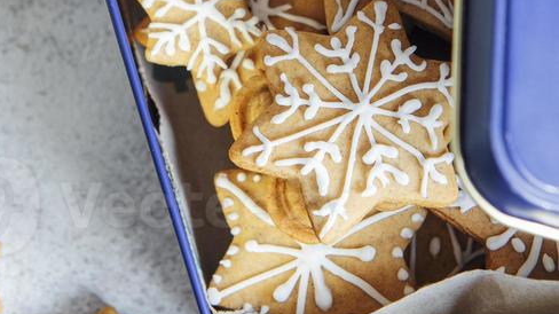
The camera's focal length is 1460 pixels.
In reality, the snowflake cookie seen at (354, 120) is 6.4 cm wide.
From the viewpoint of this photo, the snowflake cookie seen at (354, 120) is 44.2 cm away.
